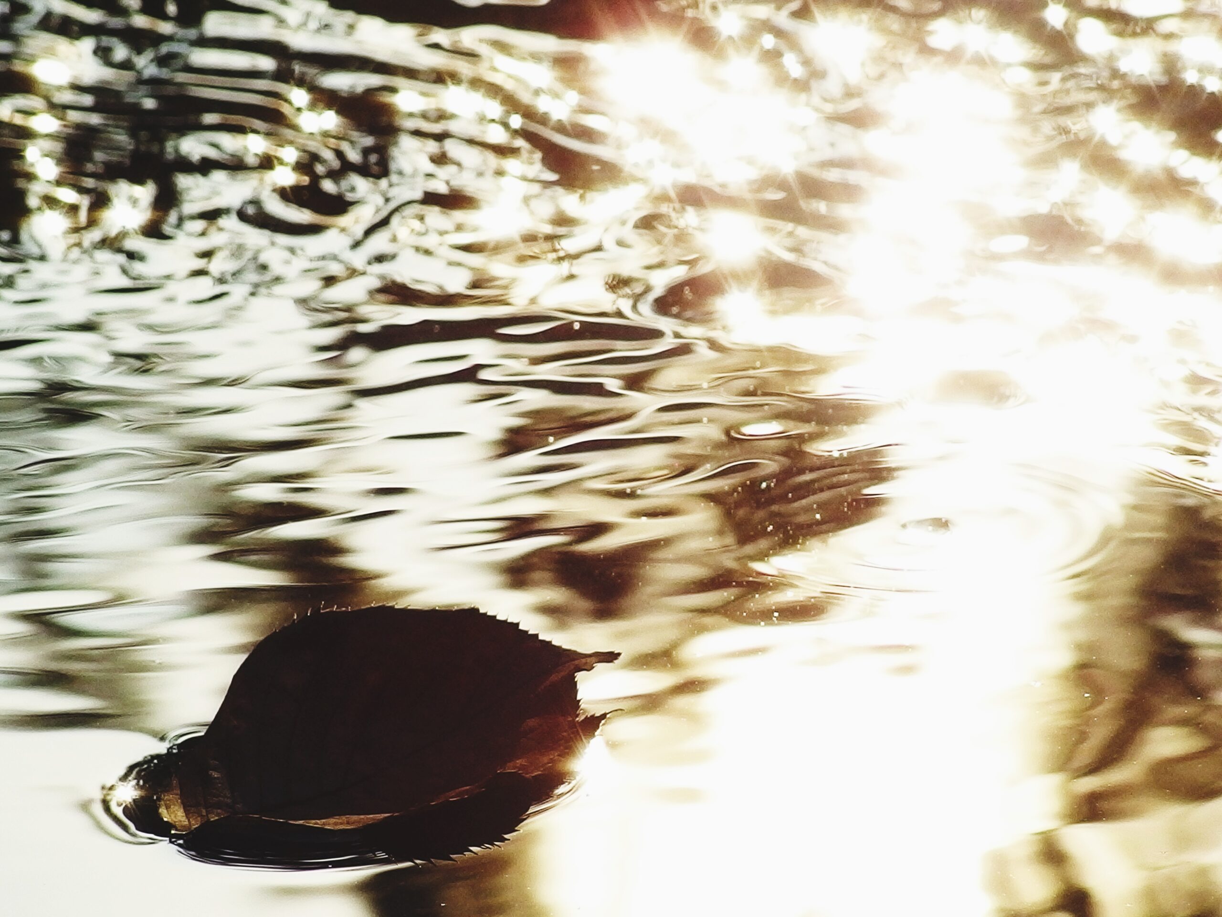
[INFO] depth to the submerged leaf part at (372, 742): 24.9cm
